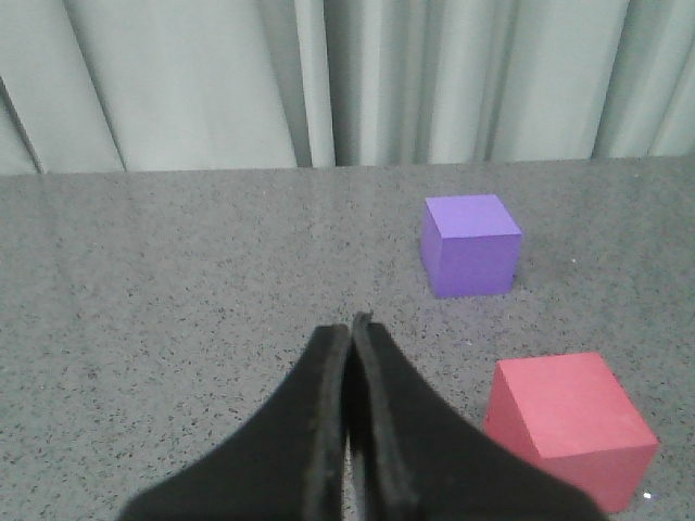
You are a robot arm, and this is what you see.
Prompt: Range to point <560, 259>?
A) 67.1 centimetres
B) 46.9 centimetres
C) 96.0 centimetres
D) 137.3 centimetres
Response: B

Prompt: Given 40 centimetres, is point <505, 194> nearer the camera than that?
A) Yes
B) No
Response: B

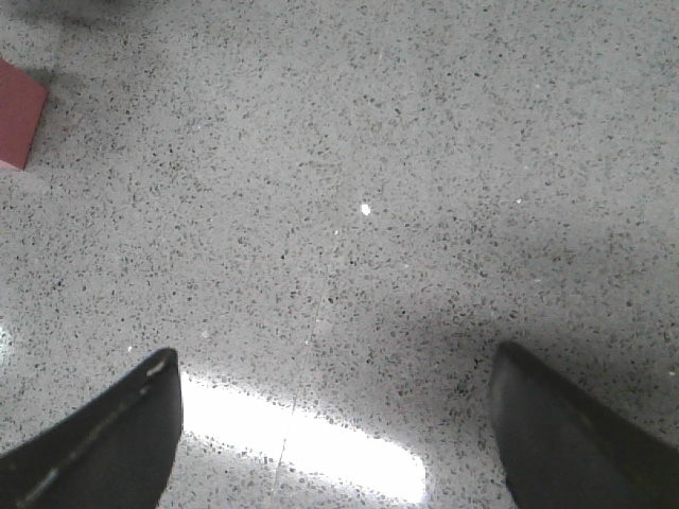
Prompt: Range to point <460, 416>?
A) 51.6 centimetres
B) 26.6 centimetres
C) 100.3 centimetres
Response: B

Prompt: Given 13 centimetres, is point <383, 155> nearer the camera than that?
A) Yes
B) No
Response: B

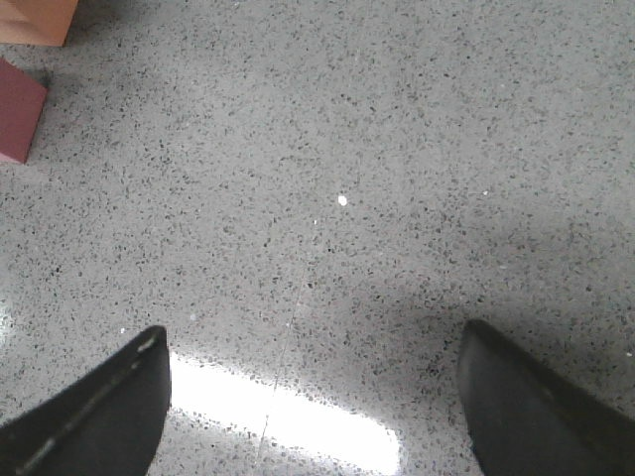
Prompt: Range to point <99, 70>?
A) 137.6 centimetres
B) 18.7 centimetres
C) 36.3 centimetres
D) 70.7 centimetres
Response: C

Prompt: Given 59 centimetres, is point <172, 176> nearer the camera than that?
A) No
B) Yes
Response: B

